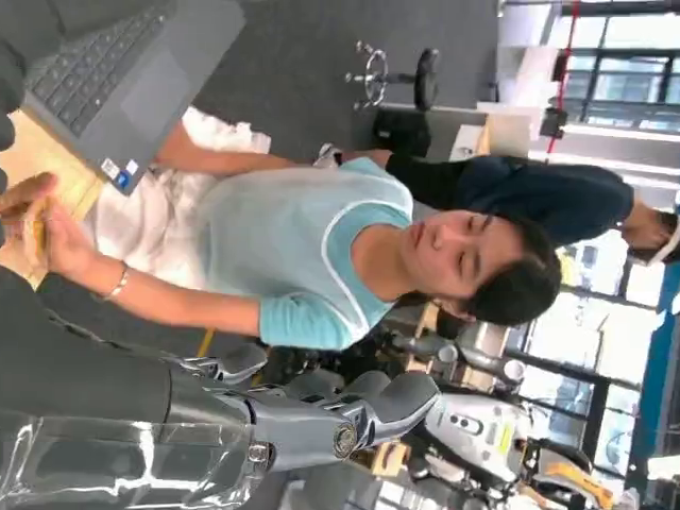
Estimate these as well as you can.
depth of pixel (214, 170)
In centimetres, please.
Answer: The camera is 95.8 cm from pixel (214, 170).
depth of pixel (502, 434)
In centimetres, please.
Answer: The camera is 187.1 cm from pixel (502, 434).
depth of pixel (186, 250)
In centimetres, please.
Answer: The camera is 95.2 cm from pixel (186, 250).
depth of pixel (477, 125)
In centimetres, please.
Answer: The camera is 297.9 cm from pixel (477, 125).
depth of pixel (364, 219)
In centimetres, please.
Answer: The camera is 86.0 cm from pixel (364, 219).
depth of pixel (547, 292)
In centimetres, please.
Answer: The camera is 69.1 cm from pixel (547, 292).
